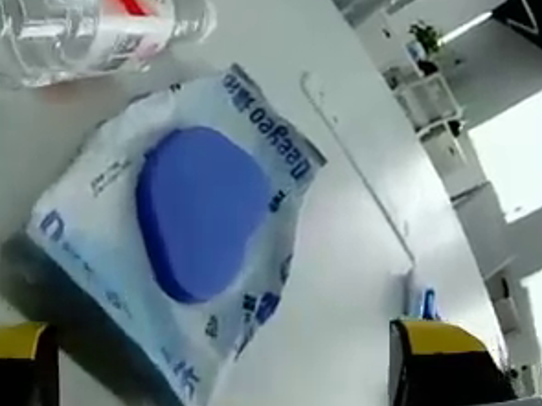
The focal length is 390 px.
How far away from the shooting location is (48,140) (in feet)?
0.47

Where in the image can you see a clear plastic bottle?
(50,15)

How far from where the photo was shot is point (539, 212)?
8.811 ft

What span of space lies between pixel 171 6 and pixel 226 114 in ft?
0.32

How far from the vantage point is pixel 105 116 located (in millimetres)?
174

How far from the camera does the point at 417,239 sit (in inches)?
22.37

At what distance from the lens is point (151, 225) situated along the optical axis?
16.1 cm

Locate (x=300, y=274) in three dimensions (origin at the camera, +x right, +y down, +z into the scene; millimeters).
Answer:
(21, 49, 264)

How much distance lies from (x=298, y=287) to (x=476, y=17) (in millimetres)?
5743

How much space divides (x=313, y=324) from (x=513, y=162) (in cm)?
388.8

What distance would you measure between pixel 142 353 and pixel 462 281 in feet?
2.78

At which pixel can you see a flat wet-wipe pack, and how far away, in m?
(175, 232), 0.169 m

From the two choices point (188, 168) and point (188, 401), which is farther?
point (188, 168)

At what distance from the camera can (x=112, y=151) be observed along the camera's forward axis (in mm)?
153

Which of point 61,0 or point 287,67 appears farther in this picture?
point 287,67

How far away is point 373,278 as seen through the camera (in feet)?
1.21

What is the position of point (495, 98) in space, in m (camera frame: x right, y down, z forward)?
(2.802, -1.178, 4.083)

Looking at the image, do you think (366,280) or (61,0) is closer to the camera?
(61,0)

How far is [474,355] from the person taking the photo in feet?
0.27
